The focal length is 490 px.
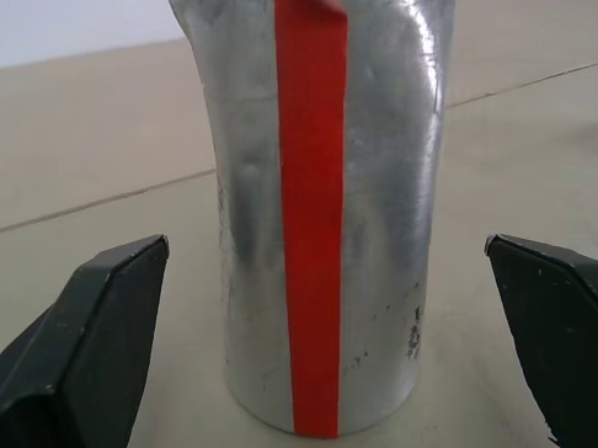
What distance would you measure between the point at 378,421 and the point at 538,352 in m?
0.048

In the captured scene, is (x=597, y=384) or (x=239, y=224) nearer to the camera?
(x=597, y=384)

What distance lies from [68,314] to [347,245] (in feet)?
0.160

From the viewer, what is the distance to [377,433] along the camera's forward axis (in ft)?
0.386

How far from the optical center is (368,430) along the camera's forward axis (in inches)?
4.65

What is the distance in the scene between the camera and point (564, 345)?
76mm

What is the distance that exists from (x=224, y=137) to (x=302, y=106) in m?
0.017

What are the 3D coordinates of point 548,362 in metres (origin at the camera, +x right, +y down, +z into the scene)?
(0.042, 0.023, 0.081)

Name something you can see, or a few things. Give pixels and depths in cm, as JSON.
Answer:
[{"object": "jar", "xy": [311, 177], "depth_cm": 8.2}]

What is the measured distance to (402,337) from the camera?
0.109 meters

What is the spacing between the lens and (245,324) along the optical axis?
0.107 meters

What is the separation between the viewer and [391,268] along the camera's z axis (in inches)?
3.81

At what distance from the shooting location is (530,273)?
87 millimetres

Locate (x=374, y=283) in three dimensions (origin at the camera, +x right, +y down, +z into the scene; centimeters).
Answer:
(1.5, 1.2, 9.6)

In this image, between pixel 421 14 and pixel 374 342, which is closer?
pixel 421 14

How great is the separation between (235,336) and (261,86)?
0.200ft

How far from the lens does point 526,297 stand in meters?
0.088
